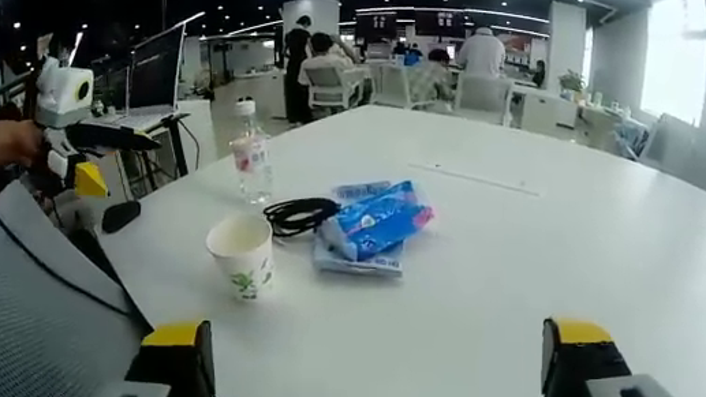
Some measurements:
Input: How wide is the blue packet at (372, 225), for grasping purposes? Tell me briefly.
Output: Best guess: 2.8 in.
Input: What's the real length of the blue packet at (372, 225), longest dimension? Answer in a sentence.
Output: It's 5.1 in long.
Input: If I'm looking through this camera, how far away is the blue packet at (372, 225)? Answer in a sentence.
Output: I'd say 14.1 in.
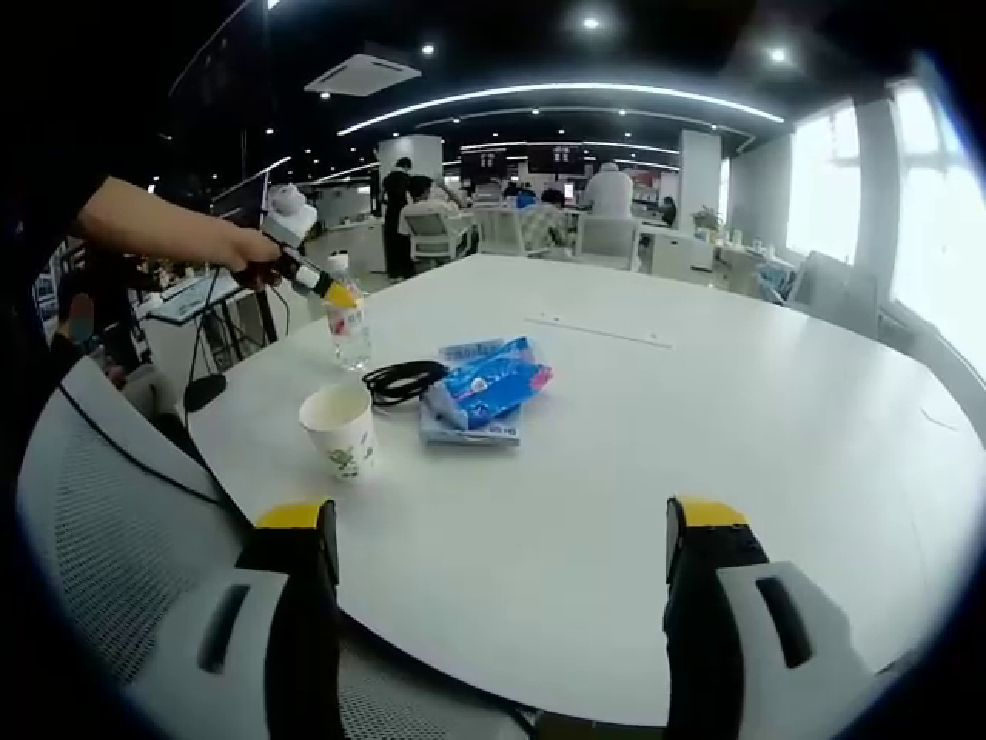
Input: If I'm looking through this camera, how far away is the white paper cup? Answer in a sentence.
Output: I'd say 11.5 in.
